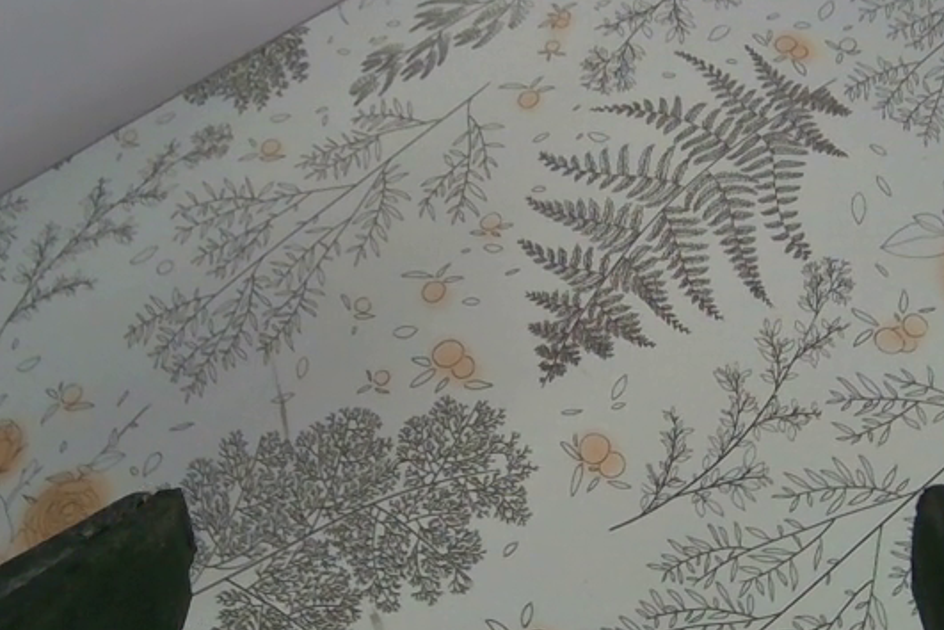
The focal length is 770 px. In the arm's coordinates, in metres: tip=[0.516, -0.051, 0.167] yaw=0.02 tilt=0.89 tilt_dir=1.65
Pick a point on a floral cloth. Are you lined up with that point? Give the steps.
Floral cloth: at (731, 218)
Spot straight below the gripper: (592, 588)
Offset right in the image: about 0.055 m
Offset up in the image: about 0.123 m
Image right, in the arm's axes = (cos(yaw), sin(yaw)) = (cos(0.02), sin(0.02)) = (1.000, 0.020)
Image up, in the arm's axes = (-sin(yaw), cos(yaw)) = (-0.020, 1.000)
Move = offset right * image right + offset up * image up = 0.055 * (1.000, 0.020) + 0.123 * (-0.020, 1.000) = (0.053, 0.124) m
Goal = tip + move = (0.516, -0.051) + (0.053, 0.124) = (0.569, 0.073) m
Distance to move = sqrt(0.053^2 + 0.124^2) = 0.135 m
Lined up (within 0.02 m)? 0.135 >= 0.02, so no
